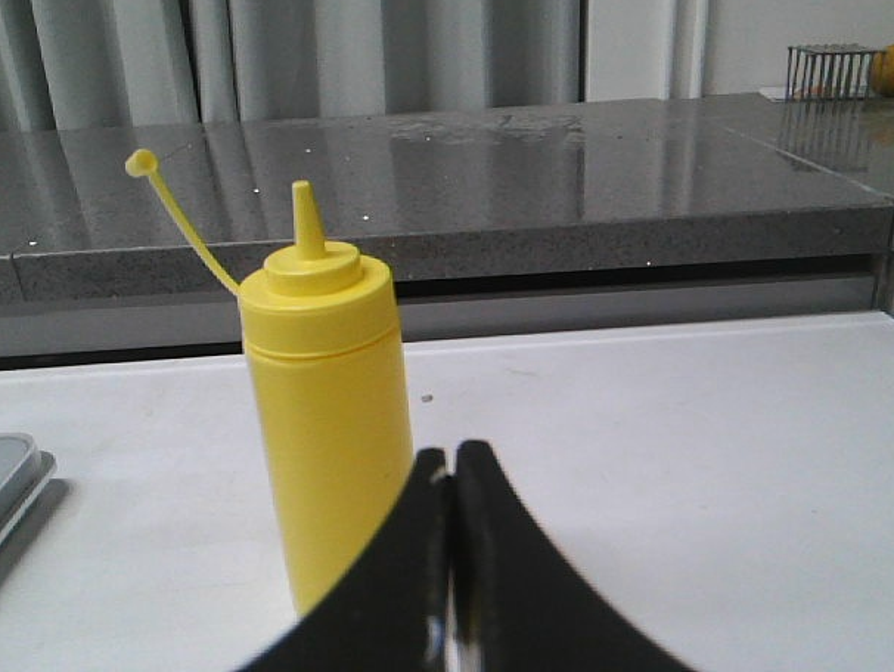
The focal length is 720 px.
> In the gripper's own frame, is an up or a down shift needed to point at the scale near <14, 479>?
down
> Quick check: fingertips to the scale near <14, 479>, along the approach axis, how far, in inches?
9.5in
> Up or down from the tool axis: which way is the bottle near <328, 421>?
down
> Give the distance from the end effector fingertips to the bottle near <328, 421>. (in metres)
0.175m
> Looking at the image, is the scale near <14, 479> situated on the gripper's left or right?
left
